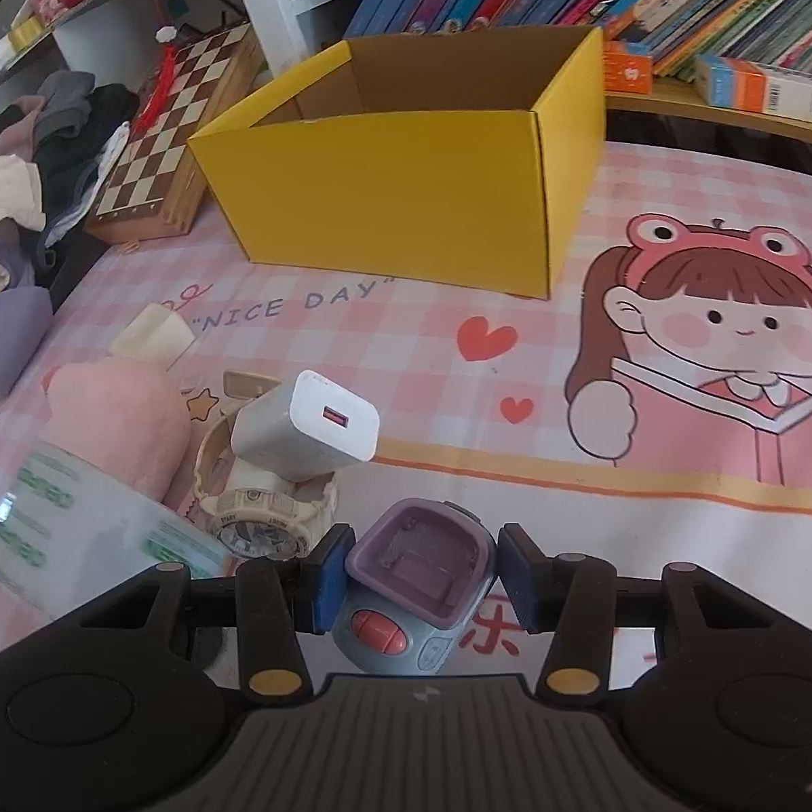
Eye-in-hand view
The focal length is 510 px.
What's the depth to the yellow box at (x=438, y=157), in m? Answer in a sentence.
In camera coordinates, the yellow box at (x=438, y=157) has a depth of 0.231 m.

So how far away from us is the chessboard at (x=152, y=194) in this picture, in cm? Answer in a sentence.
In camera coordinates, the chessboard at (x=152, y=194) has a depth of 40.8 cm.

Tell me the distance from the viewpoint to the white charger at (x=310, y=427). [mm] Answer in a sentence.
The distance between the lens and the white charger at (x=310, y=427) is 189 mm.

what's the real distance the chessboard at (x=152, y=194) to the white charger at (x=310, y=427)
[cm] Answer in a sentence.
Going straight from the chessboard at (x=152, y=194) to the white charger at (x=310, y=427) covers 37.9 cm.

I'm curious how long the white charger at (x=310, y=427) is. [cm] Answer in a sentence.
The true length of the white charger at (x=310, y=427), not its pixel size, is 6.5 cm.

